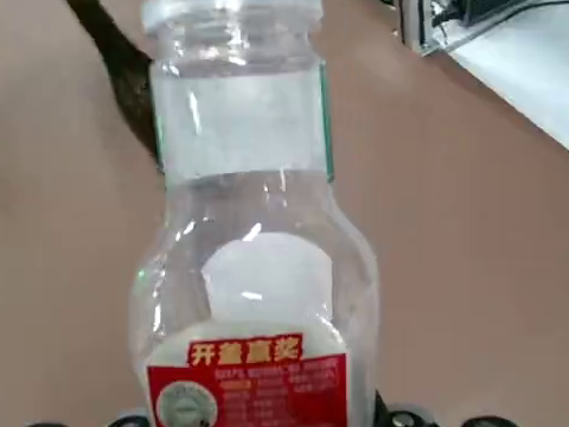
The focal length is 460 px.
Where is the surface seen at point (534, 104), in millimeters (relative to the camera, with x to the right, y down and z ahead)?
(322, -140, 573)

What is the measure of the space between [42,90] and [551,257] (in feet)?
2.93

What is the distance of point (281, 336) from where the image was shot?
0.09 m

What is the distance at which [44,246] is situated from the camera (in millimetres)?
670

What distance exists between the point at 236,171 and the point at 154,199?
58.9cm

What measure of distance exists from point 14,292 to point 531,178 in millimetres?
681

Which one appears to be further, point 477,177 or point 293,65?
point 477,177

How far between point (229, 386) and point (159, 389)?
0.046ft

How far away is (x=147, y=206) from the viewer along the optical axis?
65.7cm

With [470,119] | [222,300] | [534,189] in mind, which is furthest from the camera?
[470,119]

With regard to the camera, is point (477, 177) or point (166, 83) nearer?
point (166, 83)

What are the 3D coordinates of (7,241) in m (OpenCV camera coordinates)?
(-0.408, 0.041, 0.696)

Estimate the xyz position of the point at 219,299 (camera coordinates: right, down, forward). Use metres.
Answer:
(-0.013, 0.018, 0.094)

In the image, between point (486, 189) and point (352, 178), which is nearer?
point (486, 189)

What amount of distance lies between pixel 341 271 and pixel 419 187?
0.48 m

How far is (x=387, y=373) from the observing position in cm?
45.3

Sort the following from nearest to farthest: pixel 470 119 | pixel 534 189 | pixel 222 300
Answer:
pixel 222 300
pixel 534 189
pixel 470 119

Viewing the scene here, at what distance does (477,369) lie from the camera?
1.415ft

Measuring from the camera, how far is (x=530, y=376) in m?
0.41

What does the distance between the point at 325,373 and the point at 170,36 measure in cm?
7.5

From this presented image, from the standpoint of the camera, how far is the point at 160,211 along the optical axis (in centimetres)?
64.6

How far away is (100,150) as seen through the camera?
0.75m

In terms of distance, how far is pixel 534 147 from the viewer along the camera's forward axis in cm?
53.9
